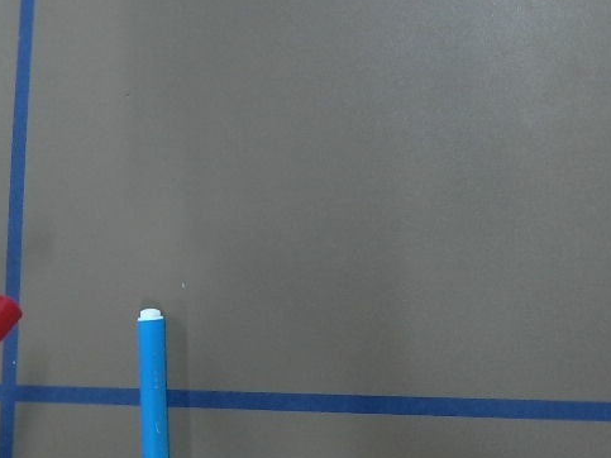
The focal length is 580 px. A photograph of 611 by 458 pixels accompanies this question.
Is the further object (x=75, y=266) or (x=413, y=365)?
(x=75, y=266)

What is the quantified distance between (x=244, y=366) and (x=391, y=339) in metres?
0.086

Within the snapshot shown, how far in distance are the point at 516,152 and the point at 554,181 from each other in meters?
0.026

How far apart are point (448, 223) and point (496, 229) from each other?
0.087 feet

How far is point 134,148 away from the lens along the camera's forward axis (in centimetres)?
36.6

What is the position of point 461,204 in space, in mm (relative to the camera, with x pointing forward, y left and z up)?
(330, -88, 14)

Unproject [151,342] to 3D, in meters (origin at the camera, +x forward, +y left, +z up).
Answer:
(0.339, 0.089, -0.065)

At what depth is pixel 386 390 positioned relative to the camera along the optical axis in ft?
1.078

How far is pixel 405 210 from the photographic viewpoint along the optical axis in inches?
13.19

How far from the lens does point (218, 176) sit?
0.355 meters

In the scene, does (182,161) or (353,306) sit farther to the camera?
(182,161)

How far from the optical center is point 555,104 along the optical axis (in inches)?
12.83

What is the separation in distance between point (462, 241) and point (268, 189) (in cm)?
11.6

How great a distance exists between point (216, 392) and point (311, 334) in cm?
6.5

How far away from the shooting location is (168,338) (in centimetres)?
35.1

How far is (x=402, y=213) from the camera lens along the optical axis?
0.335m

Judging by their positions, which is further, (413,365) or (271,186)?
(271,186)

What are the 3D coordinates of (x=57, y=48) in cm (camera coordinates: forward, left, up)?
(38.1, 16.3, 11.9)

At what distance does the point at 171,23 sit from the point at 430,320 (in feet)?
0.799

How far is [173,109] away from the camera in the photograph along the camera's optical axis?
1.193 ft

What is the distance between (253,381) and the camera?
34.1 centimetres
